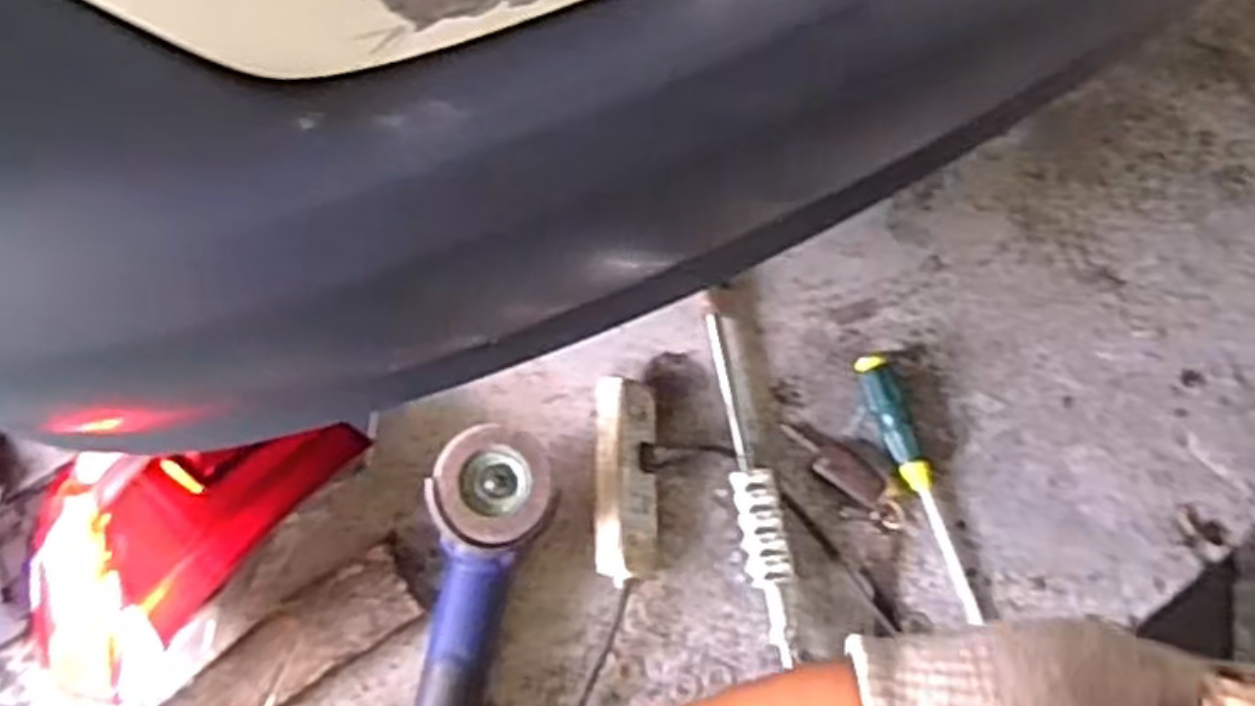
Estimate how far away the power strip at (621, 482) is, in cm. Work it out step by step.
Edges: (623, 377), (622, 589)
True size ≈ 19.0 cm
Apparent size = sqrt((623 - 622)^2 + (589 - 377)^2) = 212 px
Focal length ≈ 1080 px
Depth = focal length * true size / apparent size = 1080 * 19.0 / 212 = 96.8 cm
